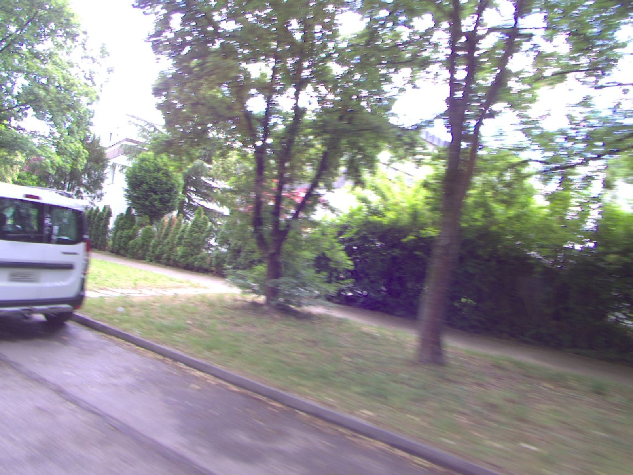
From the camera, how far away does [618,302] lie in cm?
821

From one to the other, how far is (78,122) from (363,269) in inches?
597

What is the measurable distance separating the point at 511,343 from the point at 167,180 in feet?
46.6

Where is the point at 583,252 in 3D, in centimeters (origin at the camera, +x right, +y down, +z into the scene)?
(550, 31, 814)

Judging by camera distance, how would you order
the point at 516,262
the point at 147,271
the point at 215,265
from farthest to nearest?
the point at 215,265 > the point at 147,271 > the point at 516,262

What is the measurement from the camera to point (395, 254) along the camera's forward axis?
36.7 feet

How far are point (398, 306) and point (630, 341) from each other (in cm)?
504

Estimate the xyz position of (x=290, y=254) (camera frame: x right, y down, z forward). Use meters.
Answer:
(-0.54, 0.35, 8.25)

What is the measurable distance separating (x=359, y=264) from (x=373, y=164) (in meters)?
4.03

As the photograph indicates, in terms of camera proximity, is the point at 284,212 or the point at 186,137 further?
the point at 284,212

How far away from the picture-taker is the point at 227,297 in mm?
8934

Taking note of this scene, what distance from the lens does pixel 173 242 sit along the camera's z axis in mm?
14892

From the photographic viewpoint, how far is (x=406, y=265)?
1056 centimetres

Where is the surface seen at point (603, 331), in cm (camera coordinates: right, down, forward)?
(644, 202, 881)

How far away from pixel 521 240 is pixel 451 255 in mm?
5112

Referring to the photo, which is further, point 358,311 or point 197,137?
point 358,311

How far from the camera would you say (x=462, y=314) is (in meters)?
10.5

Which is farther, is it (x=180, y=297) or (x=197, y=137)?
(x=197, y=137)

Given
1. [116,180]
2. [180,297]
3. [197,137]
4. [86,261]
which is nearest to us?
[86,261]

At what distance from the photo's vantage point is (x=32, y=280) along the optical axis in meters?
4.59

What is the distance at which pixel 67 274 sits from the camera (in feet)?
16.4

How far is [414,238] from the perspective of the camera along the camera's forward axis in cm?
957

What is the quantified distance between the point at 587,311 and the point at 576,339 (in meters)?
0.68
